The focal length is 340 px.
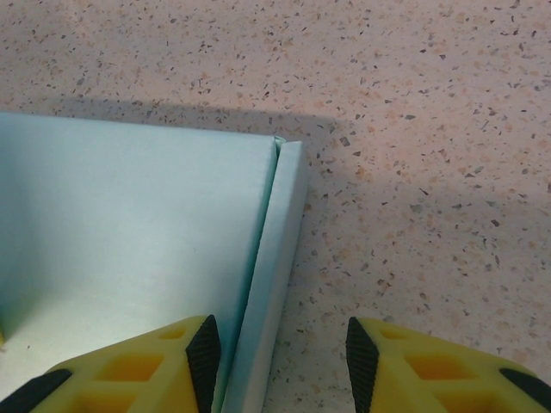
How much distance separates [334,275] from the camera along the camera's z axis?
131 millimetres

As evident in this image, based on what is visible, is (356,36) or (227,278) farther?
(356,36)

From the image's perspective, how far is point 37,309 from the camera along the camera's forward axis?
11.3 cm

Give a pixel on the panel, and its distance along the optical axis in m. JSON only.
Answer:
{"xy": [129, 224], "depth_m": 0.112}

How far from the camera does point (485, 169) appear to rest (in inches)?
5.02

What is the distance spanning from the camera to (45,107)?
191mm

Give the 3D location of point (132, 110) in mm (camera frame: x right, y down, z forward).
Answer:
(-76, -52, 175)

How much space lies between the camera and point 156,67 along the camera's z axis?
179 mm

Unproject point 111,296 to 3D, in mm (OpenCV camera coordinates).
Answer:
(-53, 28, 108)

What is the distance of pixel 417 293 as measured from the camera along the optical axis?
122 millimetres

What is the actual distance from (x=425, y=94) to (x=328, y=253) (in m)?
0.078

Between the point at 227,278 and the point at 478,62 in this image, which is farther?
the point at 478,62

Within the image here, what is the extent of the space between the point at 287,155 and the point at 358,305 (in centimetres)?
6.2

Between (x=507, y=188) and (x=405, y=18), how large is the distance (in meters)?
0.088

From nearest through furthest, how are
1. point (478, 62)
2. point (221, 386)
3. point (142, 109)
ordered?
point (221, 386), point (478, 62), point (142, 109)

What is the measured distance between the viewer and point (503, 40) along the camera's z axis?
13.8 centimetres

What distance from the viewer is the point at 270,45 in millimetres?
165

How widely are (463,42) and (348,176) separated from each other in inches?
3.01
